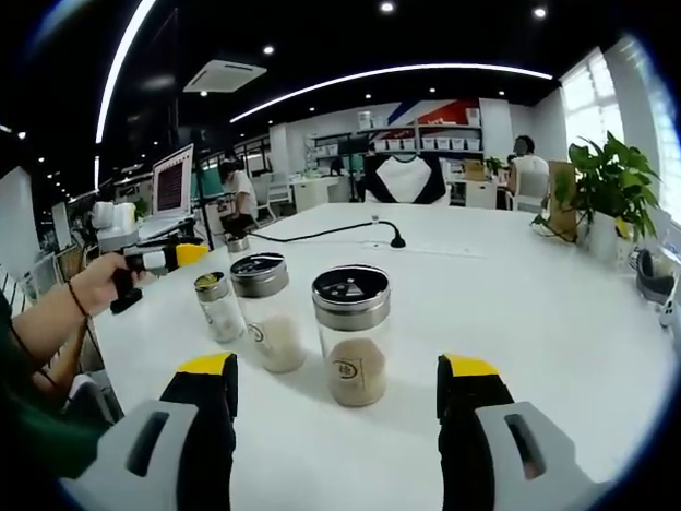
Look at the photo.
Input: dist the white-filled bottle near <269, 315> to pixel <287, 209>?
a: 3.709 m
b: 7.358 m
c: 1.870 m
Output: a: 3.709 m
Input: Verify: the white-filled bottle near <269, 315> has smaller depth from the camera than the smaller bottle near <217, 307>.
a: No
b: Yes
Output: b: Yes
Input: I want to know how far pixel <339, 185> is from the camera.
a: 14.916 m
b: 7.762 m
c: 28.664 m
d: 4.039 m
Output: d: 4.039 m
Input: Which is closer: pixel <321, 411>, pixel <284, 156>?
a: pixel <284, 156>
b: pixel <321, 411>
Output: b: pixel <321, 411>
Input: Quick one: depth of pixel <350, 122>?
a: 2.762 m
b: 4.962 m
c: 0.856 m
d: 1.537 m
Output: b: 4.962 m
